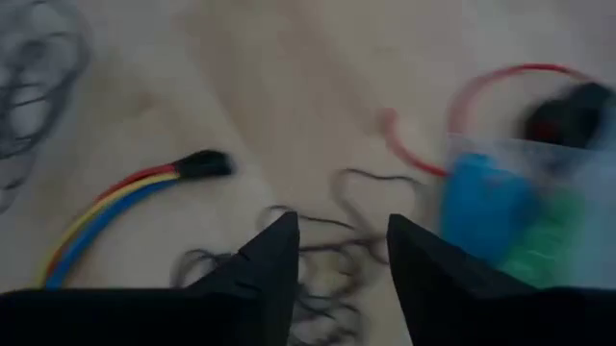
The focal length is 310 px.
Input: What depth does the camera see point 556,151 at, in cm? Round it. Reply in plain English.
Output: From the viewpoint of this photo, point 556,151 is 22 centimetres away.
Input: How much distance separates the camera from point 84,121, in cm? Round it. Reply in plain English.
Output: From where the picture was taken, point 84,121 is about 24 centimetres away.
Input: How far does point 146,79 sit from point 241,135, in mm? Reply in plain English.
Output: The Euclidean distance from point 241,135 to point 146,79 measures 89 millimetres.
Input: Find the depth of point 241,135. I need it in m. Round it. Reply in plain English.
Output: Point 241,135 has a depth from the camera of 0.24 metres.
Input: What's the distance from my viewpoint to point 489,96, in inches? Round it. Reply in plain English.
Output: From where the picture was taken, point 489,96 is about 10 inches away.
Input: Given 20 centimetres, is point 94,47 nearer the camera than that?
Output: no
